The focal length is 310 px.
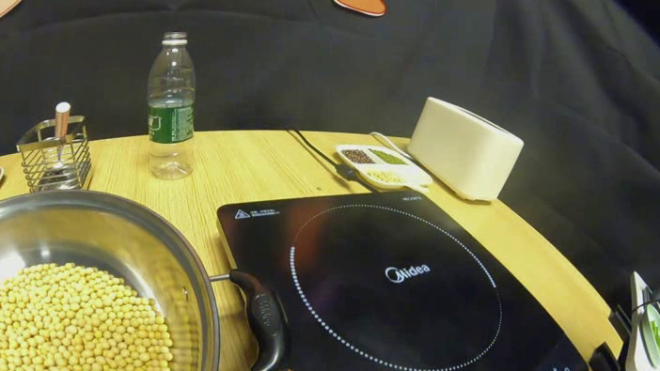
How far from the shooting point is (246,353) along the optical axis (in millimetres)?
175

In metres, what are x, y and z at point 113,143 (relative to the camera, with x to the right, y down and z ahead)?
(-0.384, -0.107, 0.442)

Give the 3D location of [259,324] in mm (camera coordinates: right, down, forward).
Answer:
(-35, 81, 136)

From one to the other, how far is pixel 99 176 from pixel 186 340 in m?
0.329

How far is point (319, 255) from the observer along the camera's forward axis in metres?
0.230

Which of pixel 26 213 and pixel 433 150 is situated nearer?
pixel 26 213

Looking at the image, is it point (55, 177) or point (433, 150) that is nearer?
point (55, 177)

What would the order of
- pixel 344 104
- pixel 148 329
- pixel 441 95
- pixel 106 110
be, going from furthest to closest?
pixel 441 95
pixel 344 104
pixel 106 110
pixel 148 329

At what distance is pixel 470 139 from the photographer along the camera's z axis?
1.598ft

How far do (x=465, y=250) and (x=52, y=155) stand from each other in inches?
20.16

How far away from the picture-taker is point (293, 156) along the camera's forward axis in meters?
0.521

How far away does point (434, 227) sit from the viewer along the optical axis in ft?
1.031

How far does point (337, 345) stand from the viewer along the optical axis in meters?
0.159

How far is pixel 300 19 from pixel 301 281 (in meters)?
0.646

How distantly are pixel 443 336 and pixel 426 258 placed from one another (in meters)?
0.090

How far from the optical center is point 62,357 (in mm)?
108

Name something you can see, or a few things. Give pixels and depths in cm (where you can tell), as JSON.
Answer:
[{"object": "water bottle", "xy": [171, 105]}, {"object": "wire holder", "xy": [55, 153]}, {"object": "black induction cooktop", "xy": [401, 294], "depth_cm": 21.2}, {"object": "white toaster", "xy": [465, 149], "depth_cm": 49.7}]

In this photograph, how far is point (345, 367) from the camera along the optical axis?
0.146 meters
